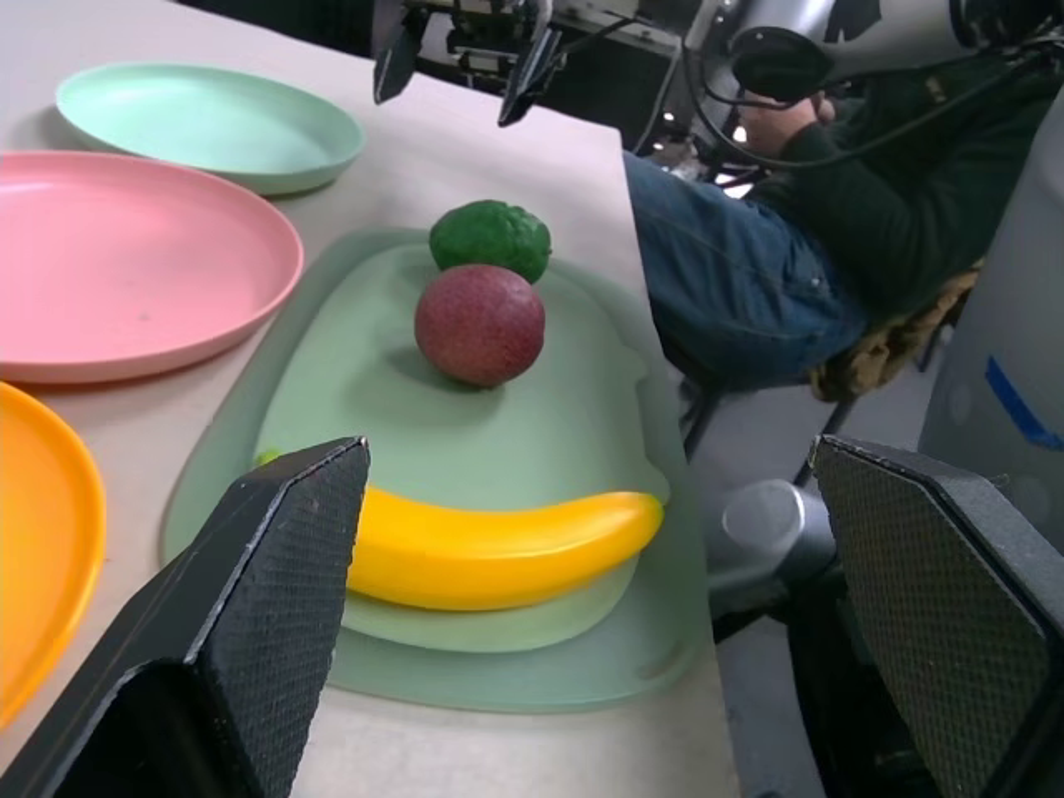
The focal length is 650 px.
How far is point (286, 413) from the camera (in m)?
0.27
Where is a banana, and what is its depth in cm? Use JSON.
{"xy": [423, 556], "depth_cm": 20.5}
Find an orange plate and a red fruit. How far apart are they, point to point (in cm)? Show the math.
Orange plate: pixel (54, 527), depth: about 20.0 cm
Red fruit: pixel (477, 320), depth: about 29.8 cm
Difference in the image plane: about 14.7 cm
Depth difference = 29.8 - 20.0 = 9.8 cm
Total distance = sqrt(difference in the image plane^2 + depth difference^2) = sqrt(14.7^2 + 9.8^2) = 17.7 cm
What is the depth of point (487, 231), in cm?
36.8
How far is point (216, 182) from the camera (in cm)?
37.4
